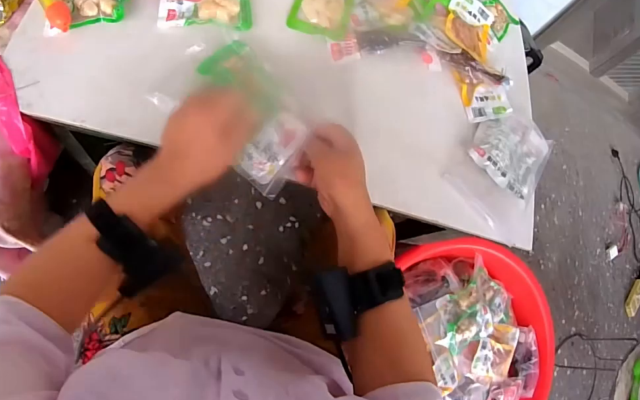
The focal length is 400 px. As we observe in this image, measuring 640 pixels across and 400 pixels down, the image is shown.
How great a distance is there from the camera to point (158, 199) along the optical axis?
333 millimetres

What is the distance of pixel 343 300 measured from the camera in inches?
14.41

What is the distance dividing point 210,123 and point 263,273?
1.976 ft

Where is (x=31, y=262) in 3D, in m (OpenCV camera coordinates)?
(-0.225, 0.051, 0.255)

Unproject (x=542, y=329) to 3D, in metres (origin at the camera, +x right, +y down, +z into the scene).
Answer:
(0.588, 0.321, 0.879)

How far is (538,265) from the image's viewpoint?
3.814 feet

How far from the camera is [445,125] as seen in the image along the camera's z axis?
53.8 centimetres

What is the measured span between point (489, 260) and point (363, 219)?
2.082ft

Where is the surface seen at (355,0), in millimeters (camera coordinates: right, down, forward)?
(63, -288, 538)

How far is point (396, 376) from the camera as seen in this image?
0.366 metres

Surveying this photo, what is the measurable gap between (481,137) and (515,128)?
0.069m

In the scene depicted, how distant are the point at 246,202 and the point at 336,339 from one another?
581mm

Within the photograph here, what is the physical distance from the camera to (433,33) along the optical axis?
1.787 ft

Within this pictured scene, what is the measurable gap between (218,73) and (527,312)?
2.960 ft

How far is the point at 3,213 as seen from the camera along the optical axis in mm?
425

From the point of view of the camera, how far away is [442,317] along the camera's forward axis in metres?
0.794

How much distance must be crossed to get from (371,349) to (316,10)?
43.9 centimetres

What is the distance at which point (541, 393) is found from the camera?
842 millimetres
